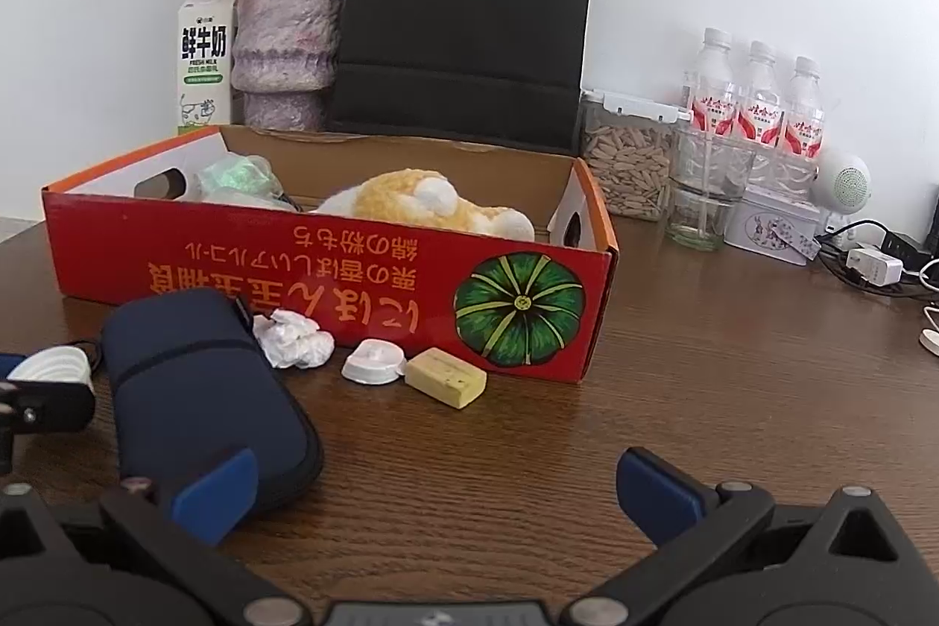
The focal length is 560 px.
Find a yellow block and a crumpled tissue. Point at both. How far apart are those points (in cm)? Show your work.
Yellow block: pixel (446, 375), depth ≈ 23.9 cm
Crumpled tissue: pixel (294, 340), depth ≈ 24.2 cm
Gap in the image plane ≈ 6.9 cm
Depth gap = 24.2 − 23.9 = 0.3 cm
Total distance = √(gap in the image plane² + depth gap²) = √(6.9² + 0.3²) = 6.9 cm
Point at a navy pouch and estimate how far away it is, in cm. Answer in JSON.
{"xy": [207, 385], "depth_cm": 18.8}
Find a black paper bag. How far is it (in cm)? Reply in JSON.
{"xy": [464, 20], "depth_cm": 48.7}
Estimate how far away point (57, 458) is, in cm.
17.8
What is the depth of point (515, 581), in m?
0.159
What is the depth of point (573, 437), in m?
0.226
